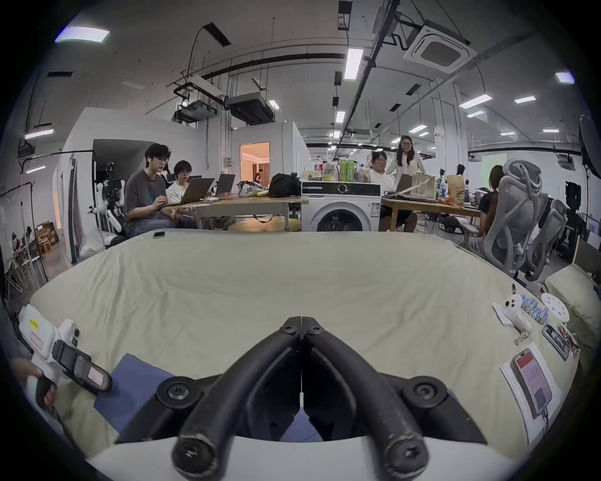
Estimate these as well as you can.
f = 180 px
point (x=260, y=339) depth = 0.27 m.
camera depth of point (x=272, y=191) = 1.21 m.
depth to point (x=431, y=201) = 1.14 m.
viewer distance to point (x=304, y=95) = 5.66 m.
